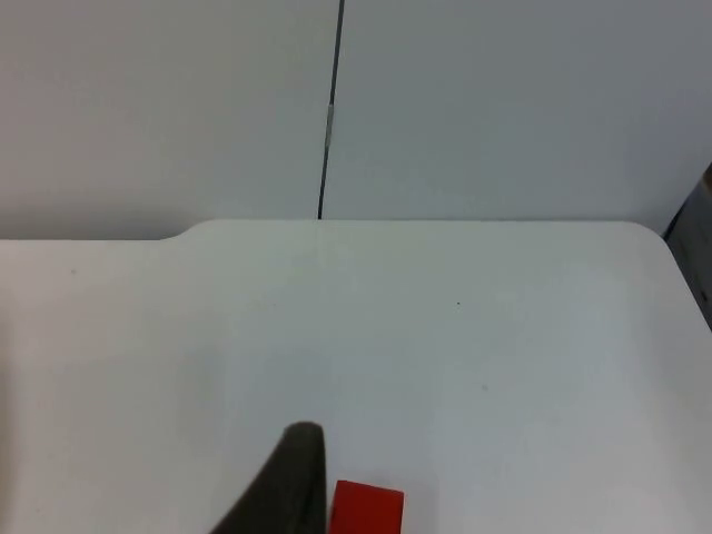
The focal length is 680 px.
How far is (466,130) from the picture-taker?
0.626 m

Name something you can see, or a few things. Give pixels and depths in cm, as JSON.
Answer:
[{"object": "red block", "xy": [367, 511], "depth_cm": 46.4}, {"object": "table", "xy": [445, 335], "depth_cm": 63.1}, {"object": "grey partition wall", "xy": [501, 111], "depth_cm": 61.2}]

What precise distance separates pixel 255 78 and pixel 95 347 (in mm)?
263

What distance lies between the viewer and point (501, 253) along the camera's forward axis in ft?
2.325

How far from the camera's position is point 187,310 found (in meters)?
0.615

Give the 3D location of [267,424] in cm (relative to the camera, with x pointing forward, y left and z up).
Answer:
(55.1, 7.1, -11.2)

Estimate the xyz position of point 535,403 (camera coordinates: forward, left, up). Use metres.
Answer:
(0.593, -0.158, -0.102)

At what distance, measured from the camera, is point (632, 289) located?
696 millimetres

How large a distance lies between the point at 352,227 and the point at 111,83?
269mm

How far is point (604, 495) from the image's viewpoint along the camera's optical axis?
545 mm

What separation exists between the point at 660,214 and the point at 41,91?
630mm

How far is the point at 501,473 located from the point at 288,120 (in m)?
0.347

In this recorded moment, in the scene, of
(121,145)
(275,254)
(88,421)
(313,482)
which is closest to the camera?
(313,482)

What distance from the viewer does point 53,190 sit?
0.635 m

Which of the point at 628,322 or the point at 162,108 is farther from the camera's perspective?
the point at 628,322

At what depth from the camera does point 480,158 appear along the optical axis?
0.657 metres

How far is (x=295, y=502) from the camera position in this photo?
8.7 cm
